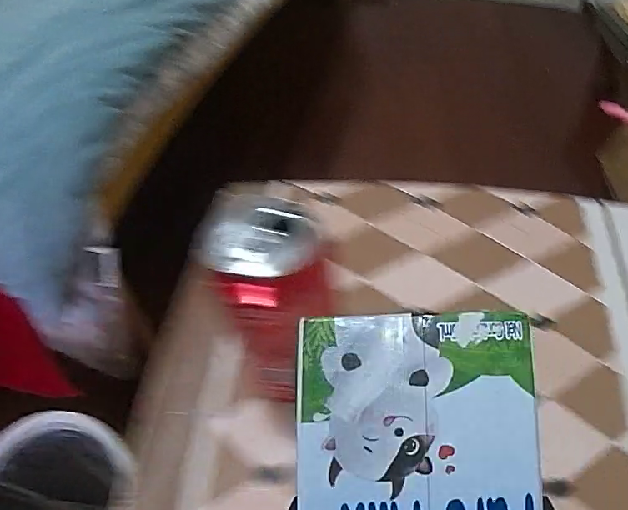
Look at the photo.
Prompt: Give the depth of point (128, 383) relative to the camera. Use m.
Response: 0.868

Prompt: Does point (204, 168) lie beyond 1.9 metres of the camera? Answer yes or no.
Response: no

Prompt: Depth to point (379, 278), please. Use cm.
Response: 37.0

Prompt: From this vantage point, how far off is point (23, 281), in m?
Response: 0.477

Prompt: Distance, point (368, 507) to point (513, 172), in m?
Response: 1.190

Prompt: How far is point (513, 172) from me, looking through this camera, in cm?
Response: 115.1

